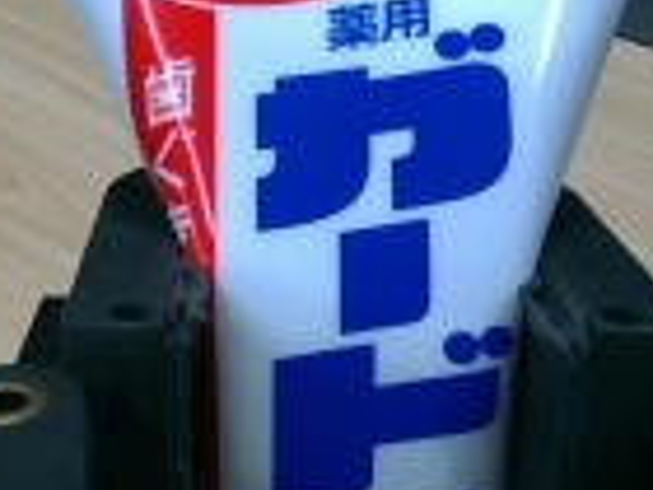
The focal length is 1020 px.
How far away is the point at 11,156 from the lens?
0.376m

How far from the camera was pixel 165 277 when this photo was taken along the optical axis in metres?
0.080

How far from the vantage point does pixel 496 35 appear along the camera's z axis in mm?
78

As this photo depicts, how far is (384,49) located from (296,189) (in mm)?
13

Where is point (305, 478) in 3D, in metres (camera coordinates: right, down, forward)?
(-0.002, 0.020, 0.087)

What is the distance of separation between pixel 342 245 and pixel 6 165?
0.318 metres

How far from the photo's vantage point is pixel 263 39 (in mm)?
76

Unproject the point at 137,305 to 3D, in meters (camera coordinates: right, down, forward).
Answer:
(-0.014, 0.005, 0.077)

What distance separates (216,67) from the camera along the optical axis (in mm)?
76

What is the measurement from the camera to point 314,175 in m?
0.080

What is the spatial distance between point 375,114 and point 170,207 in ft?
0.061

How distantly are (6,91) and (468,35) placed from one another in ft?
1.163

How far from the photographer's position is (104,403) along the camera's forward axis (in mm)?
75

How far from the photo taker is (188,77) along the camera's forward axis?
0.077 meters

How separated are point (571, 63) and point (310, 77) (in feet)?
0.068

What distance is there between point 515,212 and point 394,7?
0.020 metres

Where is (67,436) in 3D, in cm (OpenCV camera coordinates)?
(-1.7, 1.3, 6.7)

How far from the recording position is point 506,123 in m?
0.081
